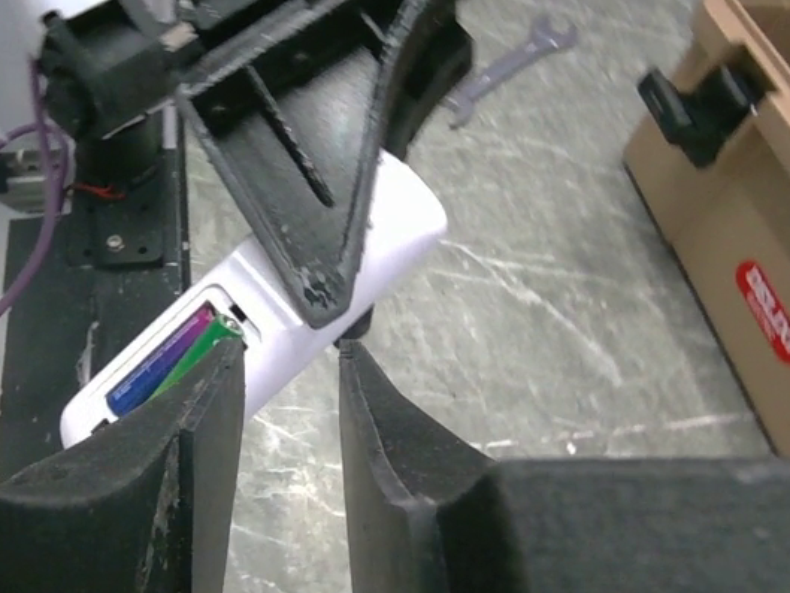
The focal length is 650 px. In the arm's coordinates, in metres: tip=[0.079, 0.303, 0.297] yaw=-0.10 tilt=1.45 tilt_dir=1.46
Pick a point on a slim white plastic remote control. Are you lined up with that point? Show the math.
Slim white plastic remote control: at (242, 290)
Spot straight below the gripper: (255, 562)
Gap right in the image ≈ -0.013 m
Gap up in the image ≈ 0.038 m
Image right, in the arm's axes = (cos(yaw), sin(yaw)) = (cos(-0.10), sin(-0.10)) = (0.995, -0.100)
Image up, in the arm's axes = (-sin(yaw), cos(yaw)) = (0.100, 0.995)
Move = gap right × image right + gap up × image up = -0.013 × (0.995, -0.100) + 0.038 × (0.100, 0.995) = (-0.009, 0.039) m
Target = tip + move = (0.079, 0.303) + (-0.009, 0.039) = (0.070, 0.342) m
Length of the move = √((-0.009)² + 0.039²) = 0.040 m
Lined up (within 0.02 m)? 0.040 ≥ 0.02, so no
